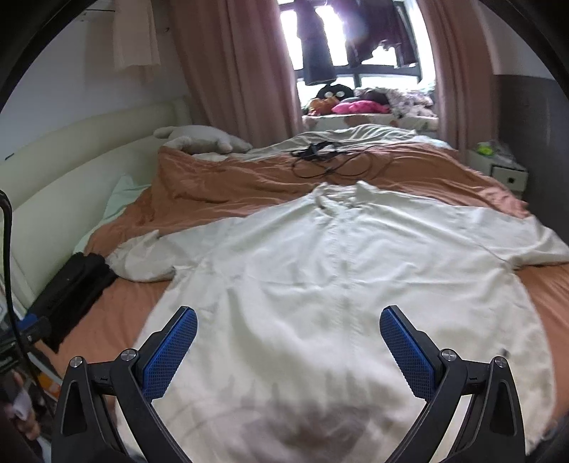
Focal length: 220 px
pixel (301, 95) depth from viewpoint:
195 centimetres
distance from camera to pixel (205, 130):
108 centimetres
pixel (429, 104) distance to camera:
129 centimetres
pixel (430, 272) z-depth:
33 centimetres
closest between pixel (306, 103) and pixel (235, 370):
Pixel (235, 370)
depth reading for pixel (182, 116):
143 centimetres
